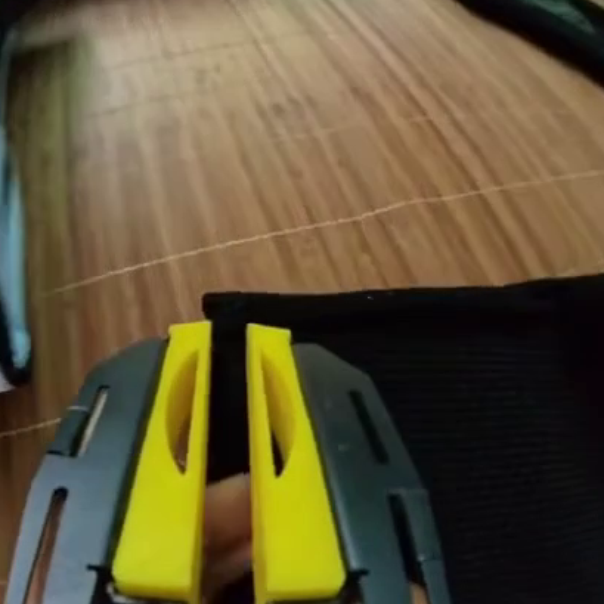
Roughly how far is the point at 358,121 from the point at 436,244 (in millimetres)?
103

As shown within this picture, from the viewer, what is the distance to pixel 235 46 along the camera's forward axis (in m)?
0.300

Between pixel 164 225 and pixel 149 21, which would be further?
pixel 149 21

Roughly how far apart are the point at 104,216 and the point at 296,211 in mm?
108

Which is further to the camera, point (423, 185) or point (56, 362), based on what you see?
point (423, 185)

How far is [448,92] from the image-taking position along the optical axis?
30.6cm

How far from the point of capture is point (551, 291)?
0.731 ft

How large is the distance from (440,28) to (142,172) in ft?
1.074

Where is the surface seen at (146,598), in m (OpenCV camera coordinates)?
(-0.024, 0.049, 0.054)

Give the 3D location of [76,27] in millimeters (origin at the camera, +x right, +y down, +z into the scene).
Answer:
(-196, -264, 304)

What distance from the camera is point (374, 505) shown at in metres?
0.074

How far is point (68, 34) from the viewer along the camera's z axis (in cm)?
29.8

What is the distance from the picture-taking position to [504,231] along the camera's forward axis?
0.816 feet

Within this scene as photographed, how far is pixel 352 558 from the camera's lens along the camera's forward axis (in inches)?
2.51

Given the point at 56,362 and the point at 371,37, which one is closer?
the point at 56,362

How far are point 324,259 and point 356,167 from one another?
7.2 cm

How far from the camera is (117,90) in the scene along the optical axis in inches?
10.42

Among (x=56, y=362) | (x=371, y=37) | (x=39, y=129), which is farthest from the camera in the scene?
(x=371, y=37)

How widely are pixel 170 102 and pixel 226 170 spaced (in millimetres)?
79

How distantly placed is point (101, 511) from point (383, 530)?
5.2 cm

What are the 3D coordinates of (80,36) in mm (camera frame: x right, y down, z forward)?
(-186, -246, 298)

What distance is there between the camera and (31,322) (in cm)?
18.3

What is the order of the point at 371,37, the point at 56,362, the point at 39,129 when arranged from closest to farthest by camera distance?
the point at 56,362 → the point at 39,129 → the point at 371,37
